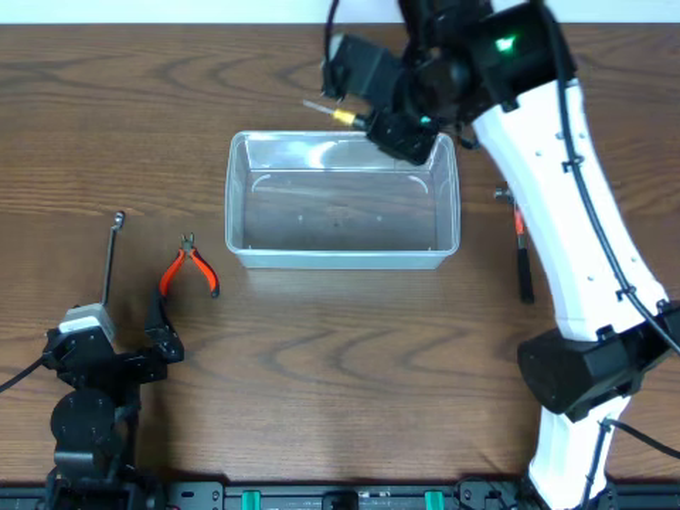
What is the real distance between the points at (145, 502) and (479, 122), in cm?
52.0
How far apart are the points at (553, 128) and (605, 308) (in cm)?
12.9
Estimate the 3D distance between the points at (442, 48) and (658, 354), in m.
0.288
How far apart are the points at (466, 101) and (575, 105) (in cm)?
7.6
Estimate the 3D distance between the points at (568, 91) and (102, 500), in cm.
54.0
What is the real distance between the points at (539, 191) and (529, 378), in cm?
17.8
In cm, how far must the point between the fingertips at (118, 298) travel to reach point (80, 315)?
4.9
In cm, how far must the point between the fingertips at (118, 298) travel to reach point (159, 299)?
5.4
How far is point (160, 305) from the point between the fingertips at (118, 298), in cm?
5.5
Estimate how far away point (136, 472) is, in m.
0.708
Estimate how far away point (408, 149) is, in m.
0.623
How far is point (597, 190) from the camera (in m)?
0.448
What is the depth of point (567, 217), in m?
0.446
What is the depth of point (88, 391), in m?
0.599
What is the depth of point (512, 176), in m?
0.484
